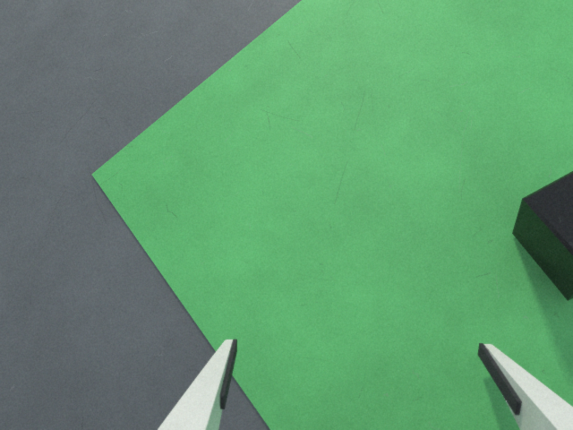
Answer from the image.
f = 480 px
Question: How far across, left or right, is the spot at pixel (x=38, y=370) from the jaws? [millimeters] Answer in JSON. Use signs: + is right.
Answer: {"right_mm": -137}

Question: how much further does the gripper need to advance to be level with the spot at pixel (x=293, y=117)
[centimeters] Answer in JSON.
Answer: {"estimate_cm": 9.9}

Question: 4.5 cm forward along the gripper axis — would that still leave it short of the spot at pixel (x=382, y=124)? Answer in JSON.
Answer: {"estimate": true}

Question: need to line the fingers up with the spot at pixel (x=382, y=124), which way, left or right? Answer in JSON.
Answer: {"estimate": "right"}

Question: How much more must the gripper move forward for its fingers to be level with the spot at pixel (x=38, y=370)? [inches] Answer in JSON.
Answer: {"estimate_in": 1.6}

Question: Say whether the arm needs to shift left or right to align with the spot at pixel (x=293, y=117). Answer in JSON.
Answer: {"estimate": "left"}

